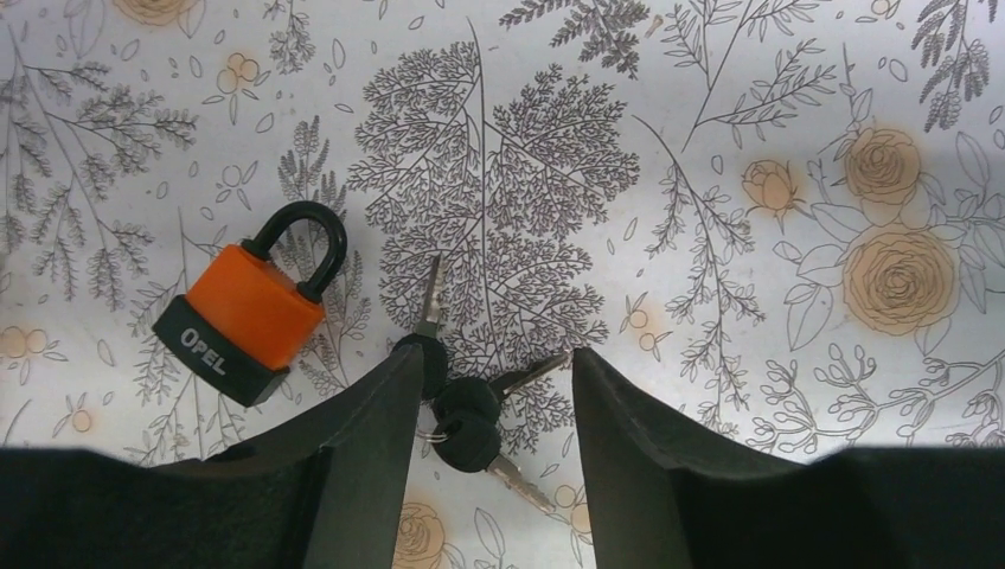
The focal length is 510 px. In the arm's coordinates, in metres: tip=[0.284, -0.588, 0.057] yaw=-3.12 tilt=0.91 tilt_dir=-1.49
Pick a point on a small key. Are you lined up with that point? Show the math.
Small key: at (469, 449)
Where the gripper would land if lowered vertically: (507, 344)
Error right in the picture ≈ -0.013 m
Error up in the picture ≈ -0.038 m
Picture right, in the arm's axes = (cos(yaw), sin(yaw)) = (cos(-3.12), sin(-3.12)) = (-1.000, -0.022)
Picture up, in the arm's axes = (-sin(yaw), cos(yaw)) = (0.022, -1.000)
Move = error right × picture right + error up × picture up = -0.013 × (-1.000, -0.022) + (-0.038) × (0.022, -1.000) = (0.012, 0.038) m
Target = tip + move = (0.284, -0.588) + (0.012, 0.038) = (0.296, -0.550) m
Length of the move = √(0.012² + 0.038²) = 0.040 m
Lined up (within 0.02 m)? 0.040 ≥ 0.02, so no
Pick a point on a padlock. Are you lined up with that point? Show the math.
Padlock: at (235, 328)
Where the gripper would land if lowered vertically: (507, 344)
Error right in the picture ≈ -0.093 m
Error up in the picture ≈ 0.005 m
Picture right, in the arm's axes = (cos(yaw), sin(yaw)) = (cos(-3.12), sin(-3.12)) = (-1.000, -0.022)
Picture up, in the arm's axes = (-sin(yaw), cos(yaw)) = (0.022, -1.000)
Move = error right × picture right + error up × picture up = -0.093 × (-1.000, -0.022) + 0.005 × (0.022, -1.000) = (0.093, -0.003) m
Target = tip + move = (0.284, -0.588) + (0.093, -0.003) = (0.377, -0.591) m
Length of the move = √(0.093² + (-0.003)²) = 0.093 m
Lined up (within 0.02 m)? 0.093 ≥ 0.02, so no
